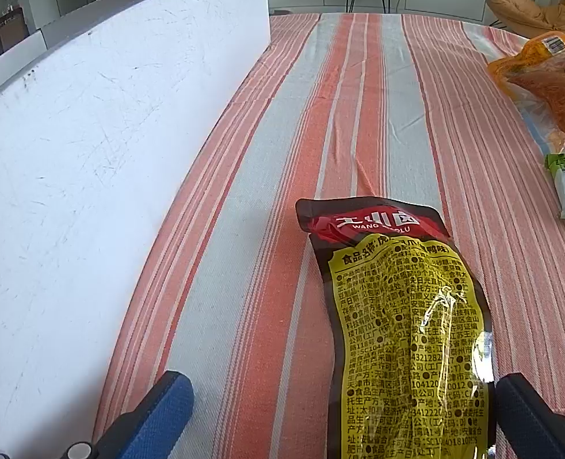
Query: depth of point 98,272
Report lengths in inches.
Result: Somewhere near 5 in.
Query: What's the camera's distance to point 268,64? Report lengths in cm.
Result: 31 cm.
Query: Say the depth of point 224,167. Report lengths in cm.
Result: That's 20 cm.
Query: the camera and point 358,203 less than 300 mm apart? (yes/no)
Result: Yes
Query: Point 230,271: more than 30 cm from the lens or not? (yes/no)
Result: No
